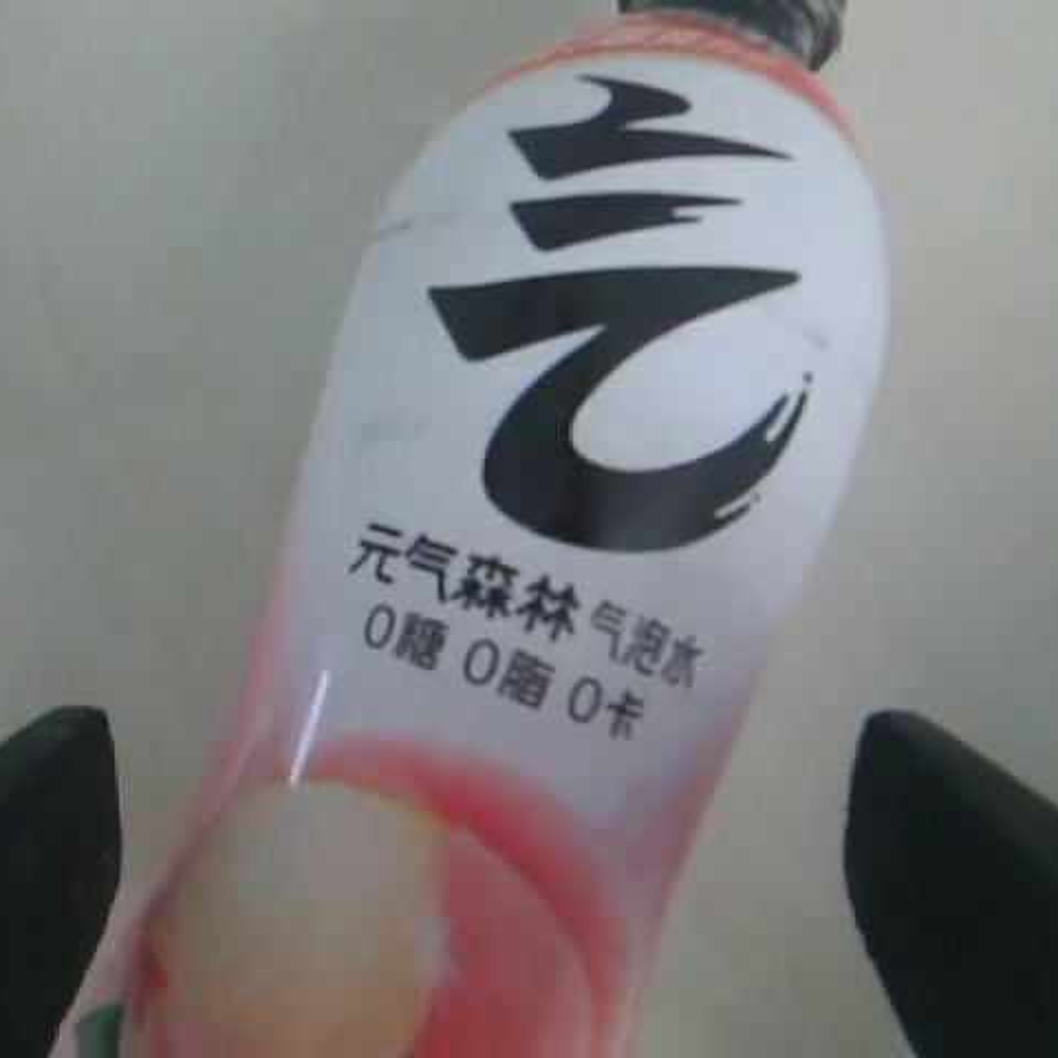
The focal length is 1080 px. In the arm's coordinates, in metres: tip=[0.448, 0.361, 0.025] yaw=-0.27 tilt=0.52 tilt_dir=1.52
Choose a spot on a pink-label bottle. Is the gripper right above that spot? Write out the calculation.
Pink-label bottle: pixel (596, 554)
Going straight down, the gripper lands at: (495, 789)
Gap right in the picture ≈ 0.011 m
Gap up in the picture ≈ 0.025 m
Picture right, in the arm's axes = (cos(yaw), sin(yaw)) = (cos(-0.27), sin(-0.27)) = (0.964, -0.267)
Picture up, in the arm's axes = (-sin(yaw), cos(yaw)) = (0.267, 0.964)
Move = gap right · picture right + gap up · picture up = 0.011 · (0.964, -0.267) + 0.025 · (0.267, 0.964) = (0.017, 0.021) m
Target = tip + move = (0.448, 0.361) + (0.017, 0.021) = (0.465, 0.382) m
Length of the move = √(0.017² + 0.021²) = 0.027 m
Lined up (within 0.02 m)? 0.027 ≥ 0.02, so no
